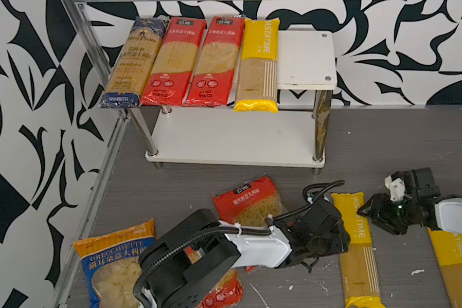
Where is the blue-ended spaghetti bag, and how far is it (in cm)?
(132, 67), 80.1 cm
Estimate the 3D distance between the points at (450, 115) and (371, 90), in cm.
28.0
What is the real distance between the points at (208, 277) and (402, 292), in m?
0.549
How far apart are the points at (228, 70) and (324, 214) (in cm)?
36.4
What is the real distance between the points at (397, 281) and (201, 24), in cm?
77.8
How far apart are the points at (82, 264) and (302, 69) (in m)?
0.678
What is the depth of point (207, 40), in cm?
87.5
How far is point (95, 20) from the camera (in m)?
1.028
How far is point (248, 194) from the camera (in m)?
0.966
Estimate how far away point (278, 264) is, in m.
0.669
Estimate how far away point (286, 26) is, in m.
1.067
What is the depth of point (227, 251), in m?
0.496
